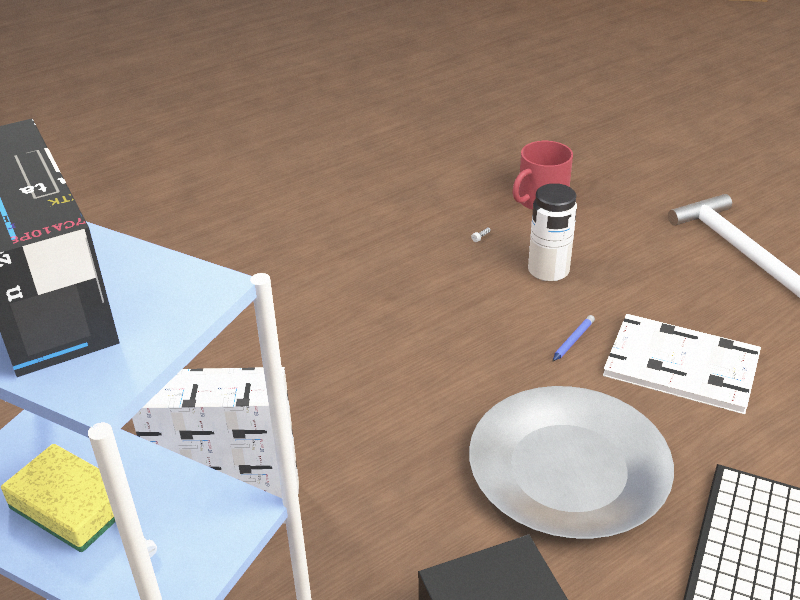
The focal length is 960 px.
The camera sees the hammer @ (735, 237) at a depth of 1.5 metres.
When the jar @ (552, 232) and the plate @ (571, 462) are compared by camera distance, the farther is the jar.
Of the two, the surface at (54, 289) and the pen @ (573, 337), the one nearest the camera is the surface at (54, 289).
